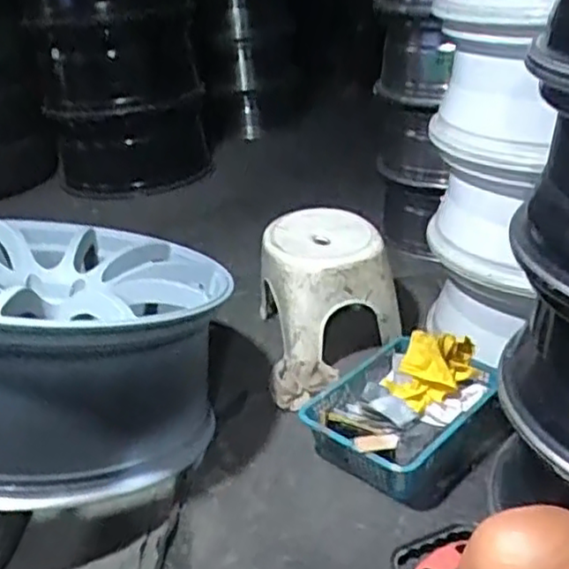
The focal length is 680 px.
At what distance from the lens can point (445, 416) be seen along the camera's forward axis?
1137mm

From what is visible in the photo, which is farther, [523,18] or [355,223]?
[355,223]

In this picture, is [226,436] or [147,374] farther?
[226,436]

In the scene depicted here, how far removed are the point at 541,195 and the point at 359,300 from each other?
22.20 inches

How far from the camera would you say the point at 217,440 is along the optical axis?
3.905 feet

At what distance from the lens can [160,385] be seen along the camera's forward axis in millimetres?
1008

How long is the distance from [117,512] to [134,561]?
114 mm

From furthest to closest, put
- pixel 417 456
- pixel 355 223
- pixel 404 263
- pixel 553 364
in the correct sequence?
pixel 404 263
pixel 355 223
pixel 417 456
pixel 553 364

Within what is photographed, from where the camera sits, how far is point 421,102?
1558 millimetres

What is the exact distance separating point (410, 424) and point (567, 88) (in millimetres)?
636

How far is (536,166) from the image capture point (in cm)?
105.6

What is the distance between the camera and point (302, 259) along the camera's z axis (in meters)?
1.315

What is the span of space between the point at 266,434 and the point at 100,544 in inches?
13.23

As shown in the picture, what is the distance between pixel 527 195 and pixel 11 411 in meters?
0.835

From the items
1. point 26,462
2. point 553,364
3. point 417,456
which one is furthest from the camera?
point 417,456

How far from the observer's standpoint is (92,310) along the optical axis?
3.245 ft

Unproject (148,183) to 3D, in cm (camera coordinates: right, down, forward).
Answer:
(-49.8, -37.2, 249.1)

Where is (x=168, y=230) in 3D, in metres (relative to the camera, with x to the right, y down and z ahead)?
(-0.446, -0.208, 2.627)

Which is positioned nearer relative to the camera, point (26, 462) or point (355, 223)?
point (26, 462)

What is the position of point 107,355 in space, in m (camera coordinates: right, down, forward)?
(-0.239, 0.096, 0.915)

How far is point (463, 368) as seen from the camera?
3.869 feet

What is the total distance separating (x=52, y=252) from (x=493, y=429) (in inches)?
34.36

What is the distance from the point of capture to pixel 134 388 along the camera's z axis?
96.8cm
